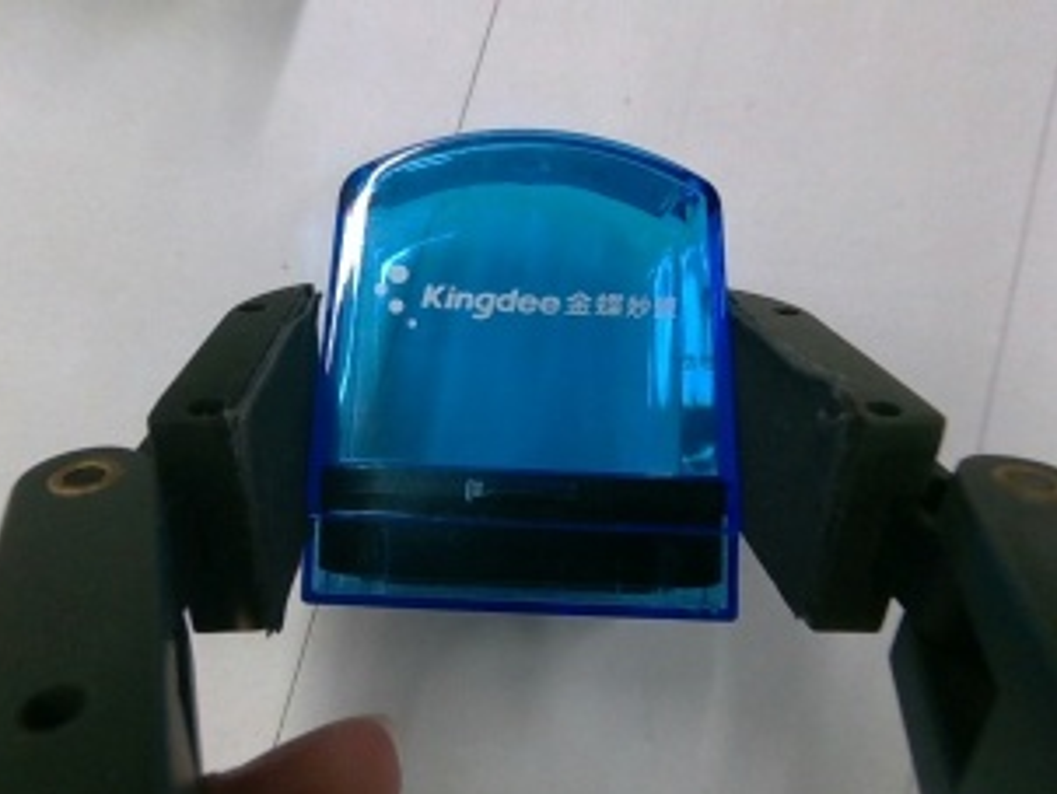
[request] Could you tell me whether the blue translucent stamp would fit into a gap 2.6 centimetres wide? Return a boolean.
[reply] False
